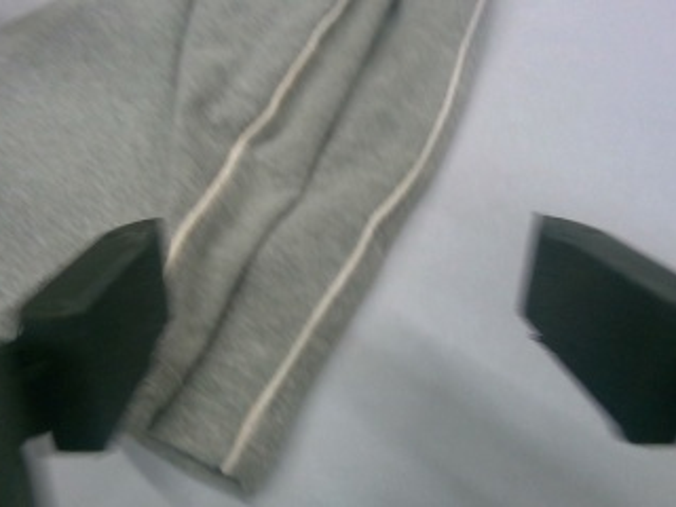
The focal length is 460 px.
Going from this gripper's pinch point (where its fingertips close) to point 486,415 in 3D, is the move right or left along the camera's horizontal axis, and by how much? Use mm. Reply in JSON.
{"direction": "right", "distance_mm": 36}

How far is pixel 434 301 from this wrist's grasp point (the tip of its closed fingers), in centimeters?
3.7

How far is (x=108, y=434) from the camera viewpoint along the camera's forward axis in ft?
0.23

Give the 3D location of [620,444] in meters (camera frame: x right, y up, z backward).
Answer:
(0.068, -0.046, -0.114)

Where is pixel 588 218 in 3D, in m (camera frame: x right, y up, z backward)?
(0.079, 0.011, -0.149)

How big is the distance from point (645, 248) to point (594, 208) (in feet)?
0.06

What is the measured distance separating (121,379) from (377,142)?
0.13 m

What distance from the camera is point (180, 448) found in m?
0.12

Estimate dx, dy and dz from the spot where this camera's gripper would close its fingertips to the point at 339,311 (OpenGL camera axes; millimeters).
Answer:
(-3, -9, -27)

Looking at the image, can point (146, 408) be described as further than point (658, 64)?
No

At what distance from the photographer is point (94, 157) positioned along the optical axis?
185 mm

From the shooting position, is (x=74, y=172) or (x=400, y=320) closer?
(x=400, y=320)

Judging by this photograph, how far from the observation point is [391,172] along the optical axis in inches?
6.54

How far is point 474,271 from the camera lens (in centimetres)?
14.3

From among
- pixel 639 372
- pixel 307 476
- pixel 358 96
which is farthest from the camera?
pixel 358 96

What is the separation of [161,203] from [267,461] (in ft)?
0.33

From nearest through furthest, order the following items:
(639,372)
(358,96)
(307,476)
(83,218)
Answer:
(639,372), (307,476), (83,218), (358,96)

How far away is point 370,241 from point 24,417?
0.11m

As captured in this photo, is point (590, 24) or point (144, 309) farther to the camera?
point (590, 24)

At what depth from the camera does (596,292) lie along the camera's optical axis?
0.08 meters

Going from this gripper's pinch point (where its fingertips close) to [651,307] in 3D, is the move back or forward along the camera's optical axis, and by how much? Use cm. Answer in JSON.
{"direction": "back", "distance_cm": 4.0}

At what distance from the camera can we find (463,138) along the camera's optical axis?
0.17 meters

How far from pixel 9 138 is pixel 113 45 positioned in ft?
0.23

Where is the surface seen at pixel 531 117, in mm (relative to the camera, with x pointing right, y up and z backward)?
(72, 51, -174)

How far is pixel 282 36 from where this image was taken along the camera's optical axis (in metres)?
0.21

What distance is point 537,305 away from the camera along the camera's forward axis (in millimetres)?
97

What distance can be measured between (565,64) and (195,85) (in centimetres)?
15.1
